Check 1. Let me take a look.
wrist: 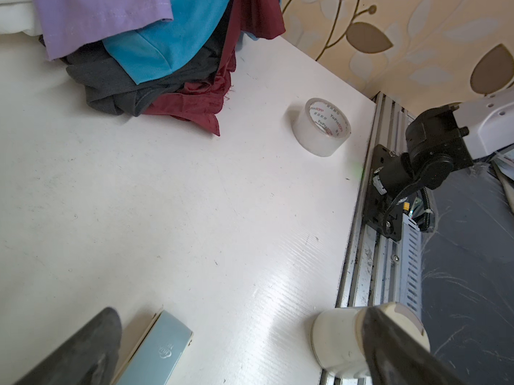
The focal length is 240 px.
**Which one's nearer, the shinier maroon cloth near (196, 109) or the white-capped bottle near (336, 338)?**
white-capped bottle

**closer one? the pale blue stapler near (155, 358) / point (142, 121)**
pale blue stapler near (155, 358)

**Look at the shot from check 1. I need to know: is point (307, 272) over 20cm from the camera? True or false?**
True.

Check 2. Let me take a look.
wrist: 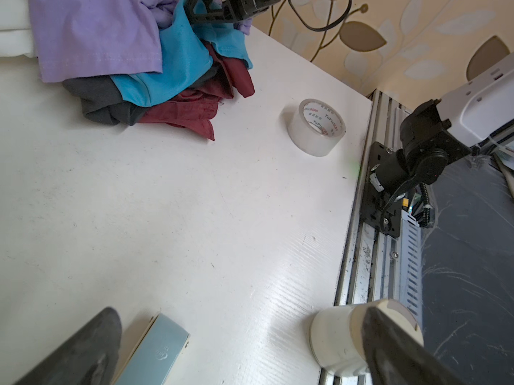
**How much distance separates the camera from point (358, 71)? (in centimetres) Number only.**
65.5

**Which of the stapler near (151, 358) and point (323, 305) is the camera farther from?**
point (323, 305)

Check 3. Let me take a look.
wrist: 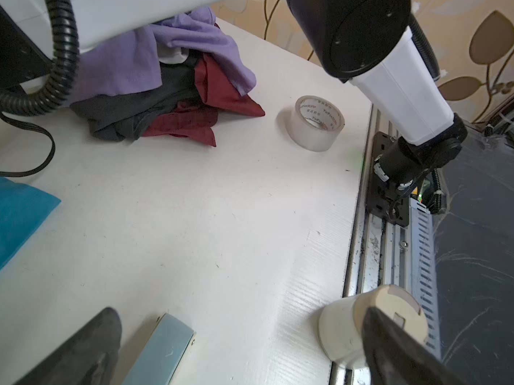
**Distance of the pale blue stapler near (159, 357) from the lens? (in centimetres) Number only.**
20.8

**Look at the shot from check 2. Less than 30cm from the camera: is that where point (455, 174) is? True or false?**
False.

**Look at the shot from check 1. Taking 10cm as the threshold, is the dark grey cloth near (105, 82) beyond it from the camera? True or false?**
True.

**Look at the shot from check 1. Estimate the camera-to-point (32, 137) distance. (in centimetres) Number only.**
27.3

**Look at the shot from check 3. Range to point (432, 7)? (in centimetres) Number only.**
52.7

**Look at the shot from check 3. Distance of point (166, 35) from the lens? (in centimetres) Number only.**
35.3

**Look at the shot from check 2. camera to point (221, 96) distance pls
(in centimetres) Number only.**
39.7

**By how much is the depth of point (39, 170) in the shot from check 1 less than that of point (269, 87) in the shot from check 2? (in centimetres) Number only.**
25.0

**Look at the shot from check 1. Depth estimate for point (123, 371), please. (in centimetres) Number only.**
18.1

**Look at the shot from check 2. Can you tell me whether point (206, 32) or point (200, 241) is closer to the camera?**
point (200, 241)

